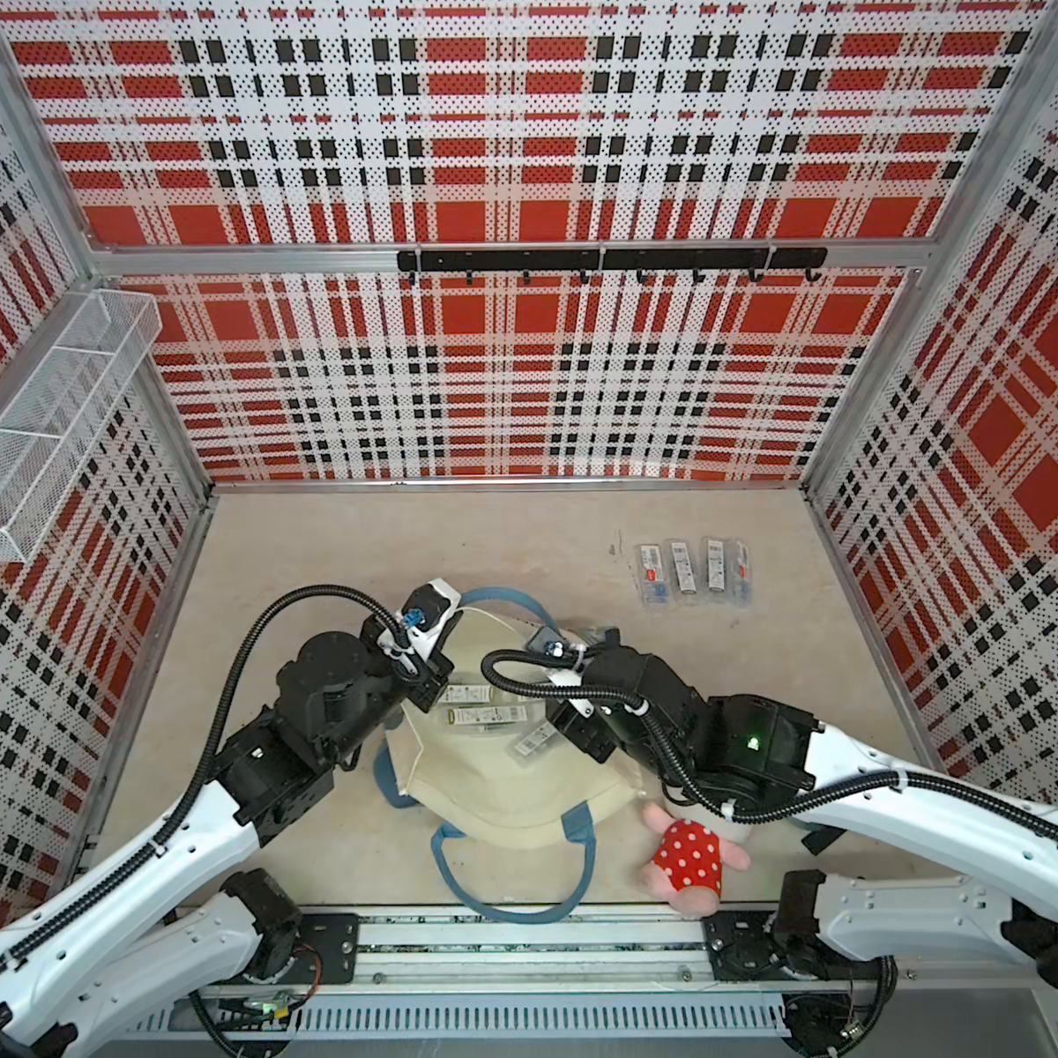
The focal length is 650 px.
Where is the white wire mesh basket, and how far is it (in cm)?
(0, 506), 69.4 cm
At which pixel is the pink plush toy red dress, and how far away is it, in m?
(690, 865), 0.752 m
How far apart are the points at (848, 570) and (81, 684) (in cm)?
125.6
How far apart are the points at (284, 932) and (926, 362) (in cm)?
113.5
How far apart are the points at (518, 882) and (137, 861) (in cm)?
48.3
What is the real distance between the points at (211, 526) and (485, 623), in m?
0.70
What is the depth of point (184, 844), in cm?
47.9
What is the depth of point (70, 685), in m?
0.89
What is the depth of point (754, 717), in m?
0.50
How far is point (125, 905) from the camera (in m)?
0.45
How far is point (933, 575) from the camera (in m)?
0.95
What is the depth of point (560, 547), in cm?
113.8
